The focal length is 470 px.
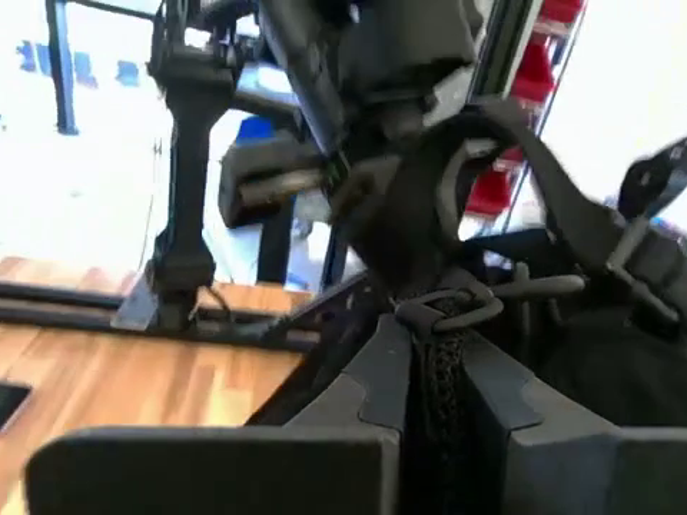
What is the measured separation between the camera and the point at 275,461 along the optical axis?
0.035 meters

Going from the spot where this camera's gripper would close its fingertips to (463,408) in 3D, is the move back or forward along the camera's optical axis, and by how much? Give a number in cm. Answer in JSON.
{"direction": "back", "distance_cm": 2.7}

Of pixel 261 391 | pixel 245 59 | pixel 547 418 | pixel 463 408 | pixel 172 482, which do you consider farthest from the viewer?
pixel 261 391

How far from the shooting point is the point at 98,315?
0.738 meters

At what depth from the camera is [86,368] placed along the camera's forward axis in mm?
669

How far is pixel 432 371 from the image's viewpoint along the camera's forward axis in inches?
3.43

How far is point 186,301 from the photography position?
2.360 ft

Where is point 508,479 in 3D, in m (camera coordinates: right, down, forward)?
(0.023, 0.031, 0.061)

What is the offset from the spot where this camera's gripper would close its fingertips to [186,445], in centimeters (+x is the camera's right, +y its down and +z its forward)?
(-3.0, -0.6, -7.3)

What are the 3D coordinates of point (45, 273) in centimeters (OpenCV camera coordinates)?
(-49.3, 2.8, 79.9)

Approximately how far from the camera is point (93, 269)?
33.15 inches

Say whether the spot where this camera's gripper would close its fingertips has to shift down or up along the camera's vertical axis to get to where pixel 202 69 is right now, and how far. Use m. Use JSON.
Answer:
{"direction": "up", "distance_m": 0.227}

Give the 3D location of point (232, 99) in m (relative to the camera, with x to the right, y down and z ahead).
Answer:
(-0.127, -0.182, 0.546)

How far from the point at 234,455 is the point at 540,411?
44 millimetres

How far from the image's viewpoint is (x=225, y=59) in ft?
1.700

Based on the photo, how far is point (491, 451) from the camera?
6.8 centimetres

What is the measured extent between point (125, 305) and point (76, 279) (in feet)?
0.378

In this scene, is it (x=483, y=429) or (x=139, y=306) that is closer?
(x=483, y=429)

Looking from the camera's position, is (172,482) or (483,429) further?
(483,429)

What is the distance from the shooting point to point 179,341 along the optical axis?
0.751 meters

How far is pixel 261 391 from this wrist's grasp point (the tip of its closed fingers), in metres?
0.629

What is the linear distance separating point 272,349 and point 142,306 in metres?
0.218

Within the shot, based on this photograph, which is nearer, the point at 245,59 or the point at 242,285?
the point at 245,59

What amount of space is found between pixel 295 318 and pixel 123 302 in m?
0.275

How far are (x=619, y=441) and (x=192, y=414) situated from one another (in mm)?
665

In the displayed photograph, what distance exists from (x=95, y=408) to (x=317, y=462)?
68.3 cm

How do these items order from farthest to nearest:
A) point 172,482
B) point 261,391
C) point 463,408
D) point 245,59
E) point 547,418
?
point 261,391, point 245,59, point 463,408, point 547,418, point 172,482
